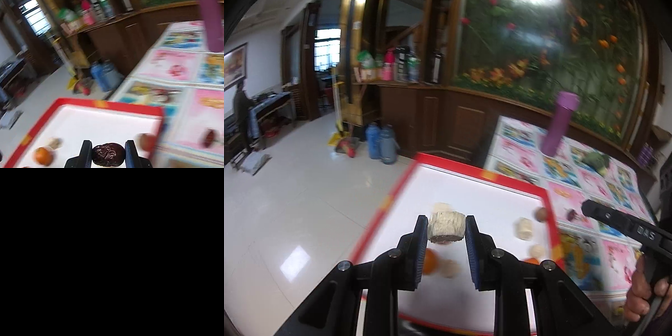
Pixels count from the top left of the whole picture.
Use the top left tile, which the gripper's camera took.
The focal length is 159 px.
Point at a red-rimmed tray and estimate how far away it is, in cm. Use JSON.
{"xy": [83, 102], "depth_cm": 34.1}
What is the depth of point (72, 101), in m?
0.37
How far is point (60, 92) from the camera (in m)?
2.55
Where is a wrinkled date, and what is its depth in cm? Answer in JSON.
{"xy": [108, 154], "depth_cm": 11.5}
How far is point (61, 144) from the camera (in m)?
0.30
